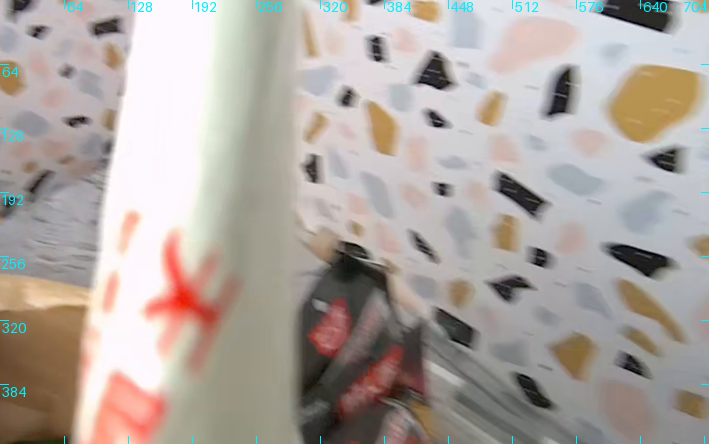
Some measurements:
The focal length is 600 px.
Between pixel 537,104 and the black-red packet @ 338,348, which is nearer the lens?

The black-red packet @ 338,348, it seems.

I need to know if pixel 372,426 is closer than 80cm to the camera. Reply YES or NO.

YES.

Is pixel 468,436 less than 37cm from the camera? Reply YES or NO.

NO.

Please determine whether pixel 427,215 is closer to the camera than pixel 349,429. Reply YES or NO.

NO.

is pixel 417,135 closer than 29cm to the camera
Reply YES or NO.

NO.

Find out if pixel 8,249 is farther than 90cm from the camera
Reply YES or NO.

NO.

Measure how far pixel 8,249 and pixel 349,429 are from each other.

Somewhere around 50.7cm.

